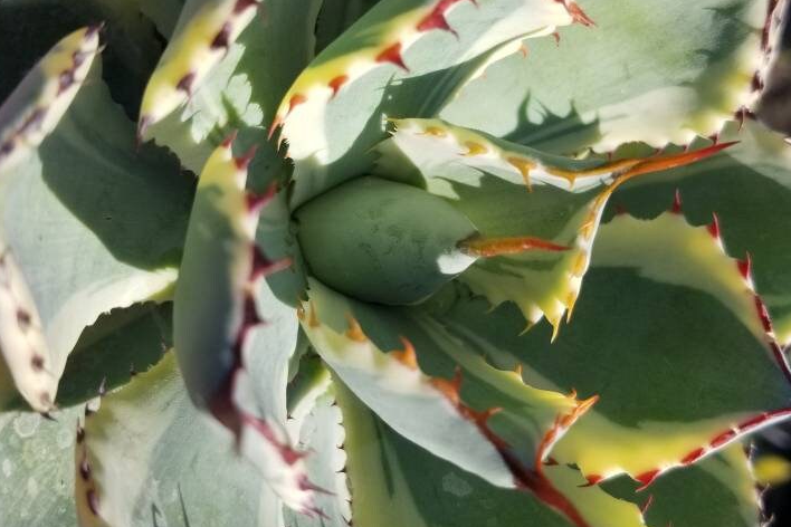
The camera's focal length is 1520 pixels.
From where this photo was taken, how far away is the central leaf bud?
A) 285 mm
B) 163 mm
A
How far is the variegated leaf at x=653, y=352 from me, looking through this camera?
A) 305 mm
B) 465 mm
A
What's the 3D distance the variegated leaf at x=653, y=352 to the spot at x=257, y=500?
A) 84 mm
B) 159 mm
A
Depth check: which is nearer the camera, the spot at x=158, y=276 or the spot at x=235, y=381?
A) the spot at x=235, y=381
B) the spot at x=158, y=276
A
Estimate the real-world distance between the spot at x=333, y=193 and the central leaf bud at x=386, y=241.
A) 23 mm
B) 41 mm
A
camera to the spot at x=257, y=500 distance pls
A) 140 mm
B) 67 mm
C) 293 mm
C
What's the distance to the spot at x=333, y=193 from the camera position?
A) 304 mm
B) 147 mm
A
